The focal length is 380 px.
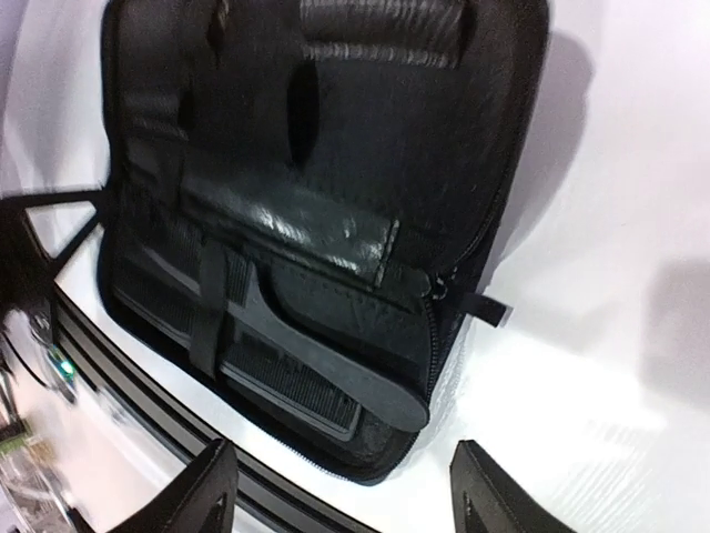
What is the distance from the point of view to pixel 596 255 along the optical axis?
112 millimetres

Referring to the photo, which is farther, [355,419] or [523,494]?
[355,419]

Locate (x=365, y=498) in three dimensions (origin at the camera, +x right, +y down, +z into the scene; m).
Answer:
(0.011, 0.121, 0.175)

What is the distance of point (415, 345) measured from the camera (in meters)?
0.138

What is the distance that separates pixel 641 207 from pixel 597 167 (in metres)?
0.021

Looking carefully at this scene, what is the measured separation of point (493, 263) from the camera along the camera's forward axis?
0.426ft

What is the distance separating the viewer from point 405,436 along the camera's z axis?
14.7 cm

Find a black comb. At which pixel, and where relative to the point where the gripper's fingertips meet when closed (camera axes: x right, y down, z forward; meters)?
(320, 348), offset (-0.010, -0.019, 0.058)

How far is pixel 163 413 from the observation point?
0.785 ft

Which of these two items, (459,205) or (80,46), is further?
(80,46)

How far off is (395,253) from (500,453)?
9.7cm

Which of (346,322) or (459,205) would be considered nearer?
(459,205)

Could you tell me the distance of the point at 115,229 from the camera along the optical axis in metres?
0.209

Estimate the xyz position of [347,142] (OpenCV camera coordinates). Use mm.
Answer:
(1, -45, 133)

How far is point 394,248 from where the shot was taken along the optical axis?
0.438 feet

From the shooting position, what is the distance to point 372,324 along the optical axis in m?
0.145

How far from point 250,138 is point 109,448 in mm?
350

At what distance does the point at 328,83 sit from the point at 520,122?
70 millimetres
